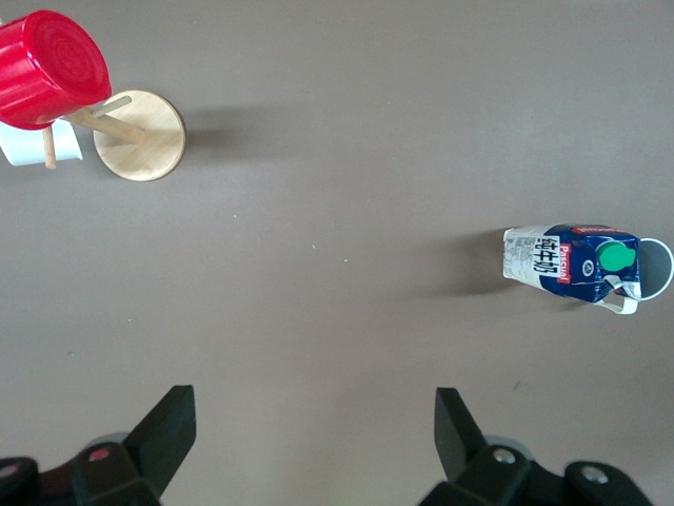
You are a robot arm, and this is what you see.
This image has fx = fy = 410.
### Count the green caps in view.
There is one green cap.

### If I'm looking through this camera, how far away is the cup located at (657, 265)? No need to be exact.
approx. 542 millimeters

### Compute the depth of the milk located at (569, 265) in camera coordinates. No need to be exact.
approx. 463 millimeters

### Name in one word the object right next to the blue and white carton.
Mug

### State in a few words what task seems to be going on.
Putting mugs on a rack

